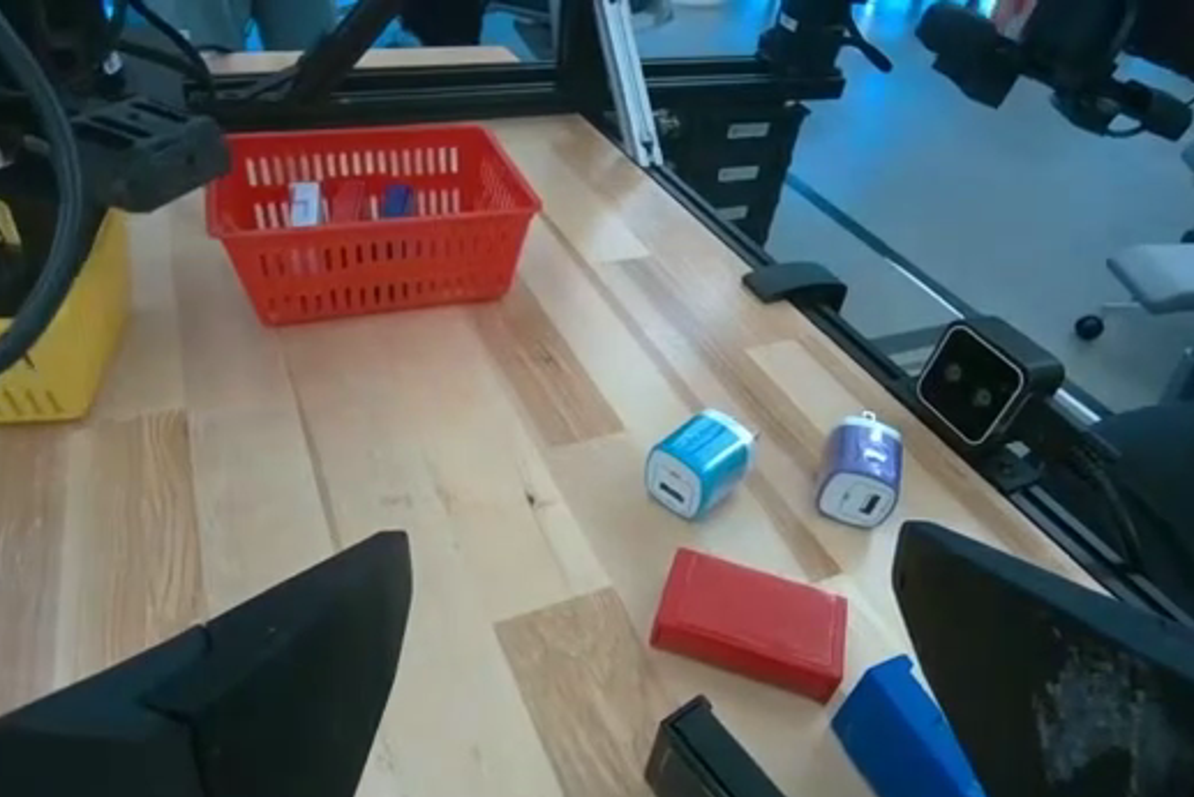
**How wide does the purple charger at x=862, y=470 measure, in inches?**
1.1 in.

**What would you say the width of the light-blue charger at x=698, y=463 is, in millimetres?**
45 mm.

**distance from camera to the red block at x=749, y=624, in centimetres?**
24.8 cm.

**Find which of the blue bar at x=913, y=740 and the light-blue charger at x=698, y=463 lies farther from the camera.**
The light-blue charger.

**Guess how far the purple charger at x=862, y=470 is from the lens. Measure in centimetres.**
29.2 cm.

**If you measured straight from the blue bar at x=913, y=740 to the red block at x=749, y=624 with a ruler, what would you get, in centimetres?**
5.9 cm.

